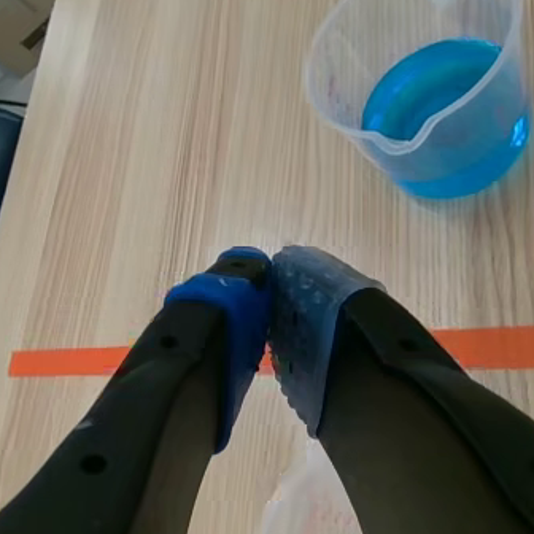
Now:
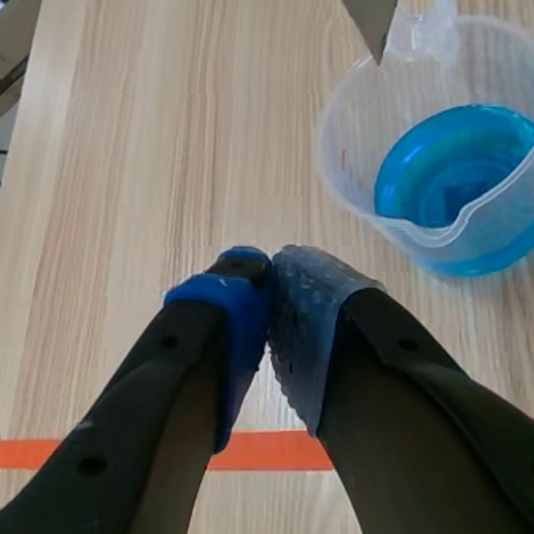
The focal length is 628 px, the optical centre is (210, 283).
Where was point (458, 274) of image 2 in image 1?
[434, 196]
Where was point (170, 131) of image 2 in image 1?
[184, 69]
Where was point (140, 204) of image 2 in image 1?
[152, 137]
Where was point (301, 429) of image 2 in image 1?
hidden
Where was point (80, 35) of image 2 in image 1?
out of view
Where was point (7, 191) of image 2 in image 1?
[29, 126]
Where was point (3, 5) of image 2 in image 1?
out of view
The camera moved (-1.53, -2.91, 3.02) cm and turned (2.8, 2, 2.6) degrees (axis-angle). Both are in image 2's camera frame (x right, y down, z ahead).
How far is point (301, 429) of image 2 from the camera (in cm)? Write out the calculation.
In image 1: hidden, so can't triangulate
Depth ≈ 31.5 cm
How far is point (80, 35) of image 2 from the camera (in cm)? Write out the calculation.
In image 1: out of view, so can't triangulate
Depth ≈ 58.1 cm
